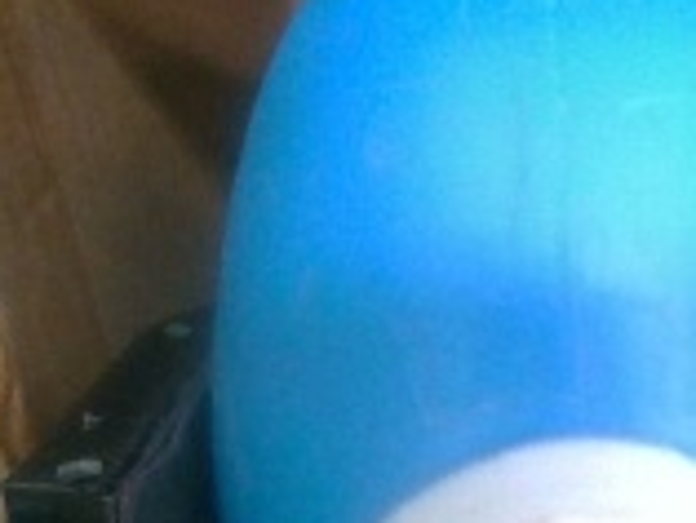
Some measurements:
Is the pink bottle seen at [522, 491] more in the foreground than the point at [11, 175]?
not in this picture

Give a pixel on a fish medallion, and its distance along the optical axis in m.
fish medallion not visible

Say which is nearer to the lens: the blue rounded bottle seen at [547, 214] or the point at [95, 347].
blue rounded bottle seen at [547, 214]

